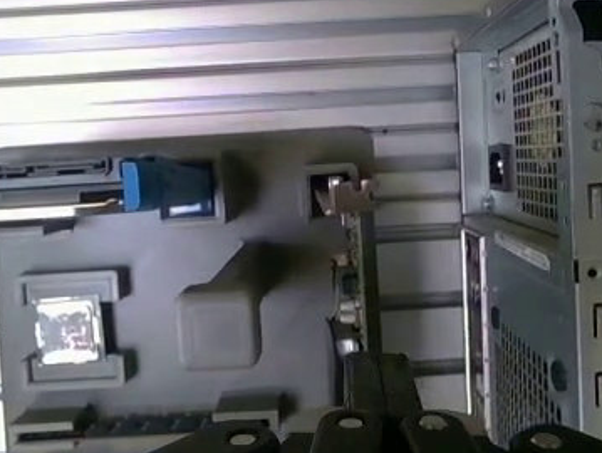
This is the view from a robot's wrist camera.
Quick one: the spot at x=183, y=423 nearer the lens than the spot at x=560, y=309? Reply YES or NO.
NO
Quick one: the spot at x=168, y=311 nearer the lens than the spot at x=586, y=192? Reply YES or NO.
NO
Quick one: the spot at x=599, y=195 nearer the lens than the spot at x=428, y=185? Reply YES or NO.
YES
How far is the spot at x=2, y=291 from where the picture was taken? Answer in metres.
0.382 metres
